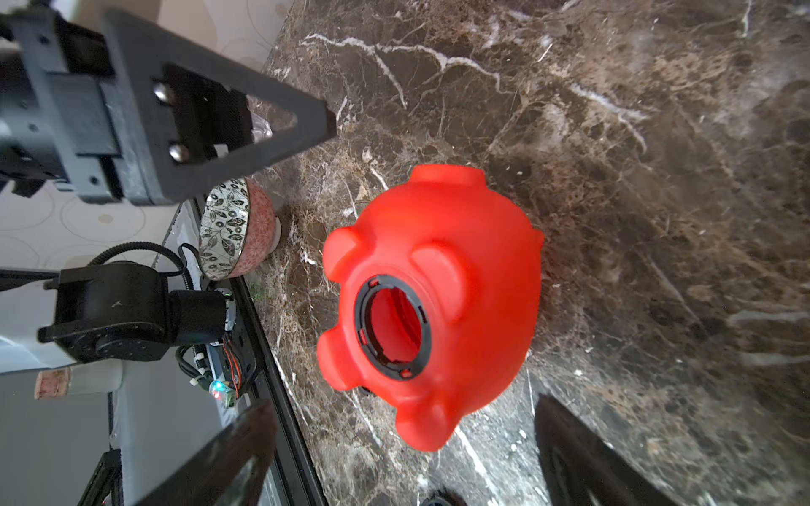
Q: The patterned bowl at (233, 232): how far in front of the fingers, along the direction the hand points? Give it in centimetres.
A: About 27.4 cm along the axis.
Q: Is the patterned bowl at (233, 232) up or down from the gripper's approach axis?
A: Move down.
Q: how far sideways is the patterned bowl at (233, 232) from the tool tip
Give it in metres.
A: About 0.224 m left, I think.
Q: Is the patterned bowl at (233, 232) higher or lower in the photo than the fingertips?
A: In the photo, the patterned bowl at (233, 232) appears higher than the fingertips.
